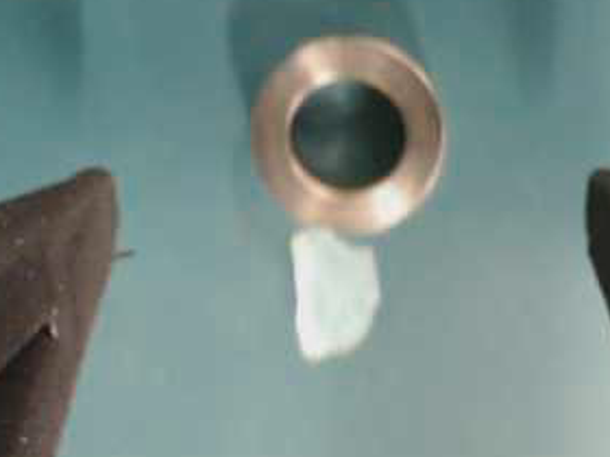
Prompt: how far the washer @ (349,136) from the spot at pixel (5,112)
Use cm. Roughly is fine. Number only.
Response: 5

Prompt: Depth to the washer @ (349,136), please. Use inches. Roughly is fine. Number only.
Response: 7

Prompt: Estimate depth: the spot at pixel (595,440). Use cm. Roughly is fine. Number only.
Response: 19

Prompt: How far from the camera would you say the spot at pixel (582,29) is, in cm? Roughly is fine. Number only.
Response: 18

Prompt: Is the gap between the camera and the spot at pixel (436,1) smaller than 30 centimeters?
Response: yep

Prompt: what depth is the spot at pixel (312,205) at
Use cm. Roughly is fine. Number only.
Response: 17

